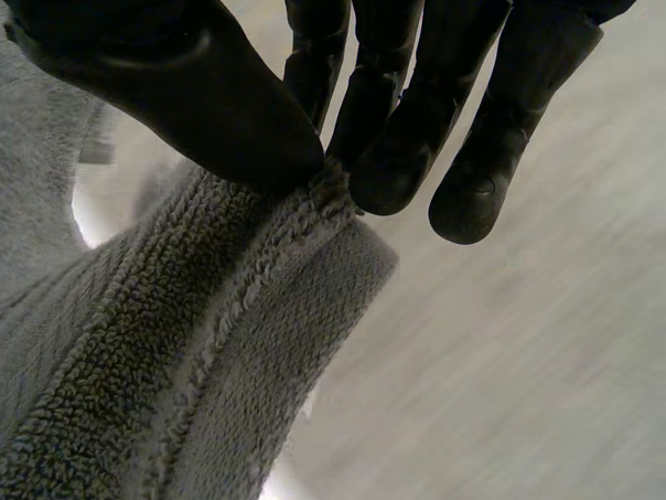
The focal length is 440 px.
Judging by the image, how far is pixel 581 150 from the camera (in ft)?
1.82

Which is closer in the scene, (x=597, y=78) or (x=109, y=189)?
(x=597, y=78)

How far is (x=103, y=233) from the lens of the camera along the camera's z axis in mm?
729

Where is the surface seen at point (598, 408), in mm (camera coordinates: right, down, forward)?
(302, 181, 496)

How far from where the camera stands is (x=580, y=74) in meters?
0.57

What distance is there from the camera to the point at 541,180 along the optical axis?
56.2cm

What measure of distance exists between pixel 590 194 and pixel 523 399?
26.5cm

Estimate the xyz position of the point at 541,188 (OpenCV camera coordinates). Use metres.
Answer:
(0.269, -0.080, 0.560)

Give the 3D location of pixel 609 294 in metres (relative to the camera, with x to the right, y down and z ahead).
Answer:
(0.326, 0.052, 0.515)

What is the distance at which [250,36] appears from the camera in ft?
2.47

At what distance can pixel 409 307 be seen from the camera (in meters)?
0.58

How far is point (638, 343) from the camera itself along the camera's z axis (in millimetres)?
496

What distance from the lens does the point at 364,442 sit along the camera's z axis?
22.30 inches

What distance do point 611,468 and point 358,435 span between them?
0.29 meters

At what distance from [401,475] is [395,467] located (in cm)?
1.2

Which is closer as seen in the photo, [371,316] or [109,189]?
[371,316]

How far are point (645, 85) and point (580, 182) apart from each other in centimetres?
14.7

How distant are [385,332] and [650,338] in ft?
1.00

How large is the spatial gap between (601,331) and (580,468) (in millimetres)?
156

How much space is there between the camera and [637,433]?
0.48 metres
